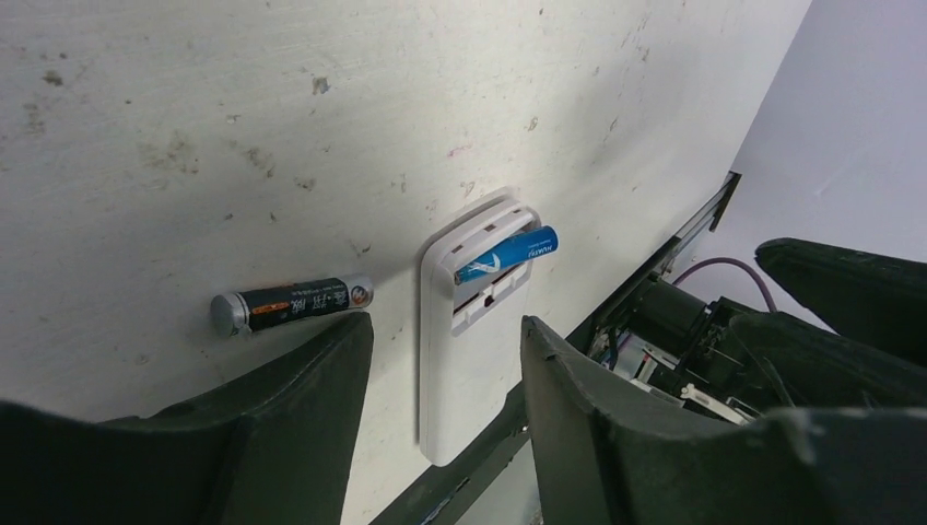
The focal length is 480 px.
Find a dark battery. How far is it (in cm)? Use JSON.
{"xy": [256, 311], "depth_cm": 10.8}
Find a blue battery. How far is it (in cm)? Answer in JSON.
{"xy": [529, 245], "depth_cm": 17.1}
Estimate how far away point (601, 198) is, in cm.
27.1
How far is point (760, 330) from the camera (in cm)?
14.7
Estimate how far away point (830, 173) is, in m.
0.573
